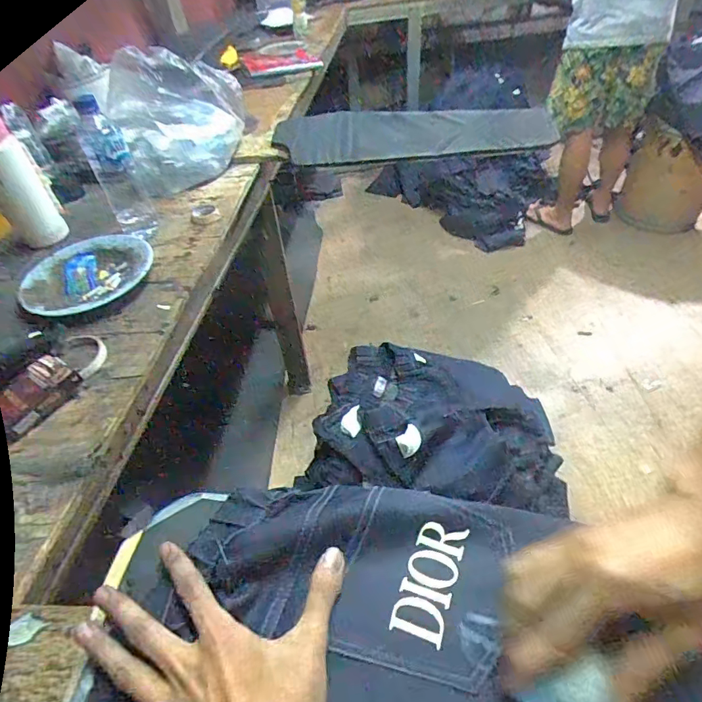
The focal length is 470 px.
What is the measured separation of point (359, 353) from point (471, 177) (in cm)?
140.3

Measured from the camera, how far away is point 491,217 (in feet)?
7.136

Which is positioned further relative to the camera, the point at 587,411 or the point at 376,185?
the point at 376,185

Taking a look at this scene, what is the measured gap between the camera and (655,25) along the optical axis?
66.08 inches

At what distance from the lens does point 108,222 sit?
39.27 inches

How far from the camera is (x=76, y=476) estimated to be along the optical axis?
48.9 centimetres

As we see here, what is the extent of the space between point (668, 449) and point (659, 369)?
337 mm

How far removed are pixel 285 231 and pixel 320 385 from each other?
2.031 ft

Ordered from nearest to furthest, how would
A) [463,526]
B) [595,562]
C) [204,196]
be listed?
[595,562]
[463,526]
[204,196]

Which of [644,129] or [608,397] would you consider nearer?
[608,397]

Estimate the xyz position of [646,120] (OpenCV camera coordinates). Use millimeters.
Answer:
(1286, -1003, 2027)

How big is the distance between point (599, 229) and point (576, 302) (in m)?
0.650

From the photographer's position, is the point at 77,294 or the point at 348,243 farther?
the point at 348,243

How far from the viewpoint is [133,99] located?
919 mm

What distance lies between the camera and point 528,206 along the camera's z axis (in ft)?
7.088

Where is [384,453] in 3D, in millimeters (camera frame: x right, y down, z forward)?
(65, 202, 915)

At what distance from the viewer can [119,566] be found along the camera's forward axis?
37.6 centimetres

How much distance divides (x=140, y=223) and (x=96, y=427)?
440mm

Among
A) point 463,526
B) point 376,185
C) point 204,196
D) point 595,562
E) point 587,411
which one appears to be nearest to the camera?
point 595,562

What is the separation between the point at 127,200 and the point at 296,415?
878 millimetres

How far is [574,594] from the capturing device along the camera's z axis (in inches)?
10.77

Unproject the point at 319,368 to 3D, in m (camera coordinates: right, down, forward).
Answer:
(-0.114, 0.064, 1.706)

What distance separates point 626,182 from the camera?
2175 millimetres
